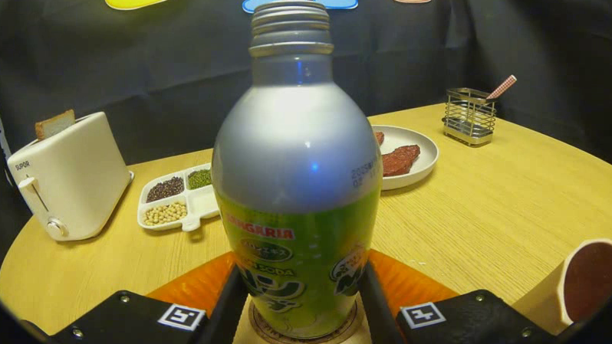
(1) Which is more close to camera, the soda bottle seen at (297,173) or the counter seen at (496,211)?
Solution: The soda bottle
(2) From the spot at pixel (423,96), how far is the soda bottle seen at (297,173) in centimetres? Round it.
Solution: 81 cm
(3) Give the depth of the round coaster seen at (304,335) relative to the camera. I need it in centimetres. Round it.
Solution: 13 cm
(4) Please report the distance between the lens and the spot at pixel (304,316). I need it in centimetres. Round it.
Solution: 11 cm
